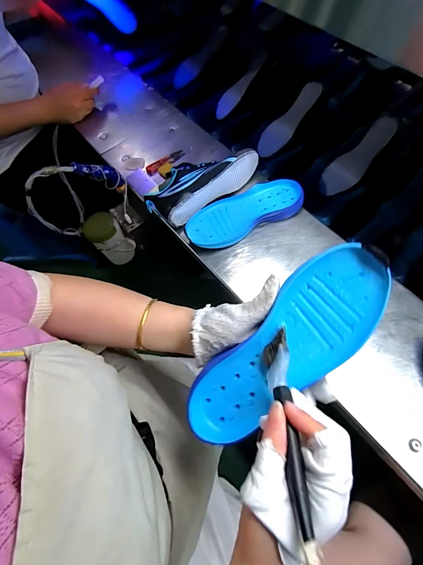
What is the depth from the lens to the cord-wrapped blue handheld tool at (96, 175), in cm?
61.2
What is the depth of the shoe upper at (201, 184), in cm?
62.8
